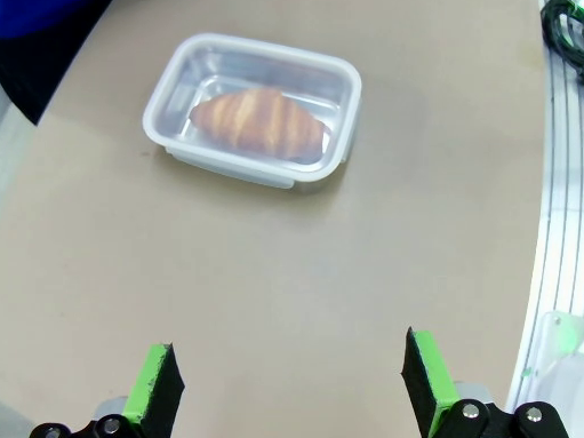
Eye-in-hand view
Measured in 3D, the distance from pixel 112,90 to pixel 421,380 is 47.0 cm.
Of the two, pixel 94,84 and pixel 81,392, the farther is pixel 94,84.
A string stretched from pixel 77,316 to pixel 94,84 would measure 28.0 cm.
The direct distance between pixel 487,96 and pixel 4,245 works out to 59.4 cm.
Measured from the camera, the closer of pixel 421,380 and pixel 4,245 is pixel 421,380.
The z-distance from the camera to pixel 77,316 is 38.0 cm.
Judging by eye, pixel 487,96 is 44.1 cm from the camera.
Pixel 112,90 lies at roughly 45.4 cm from the camera.
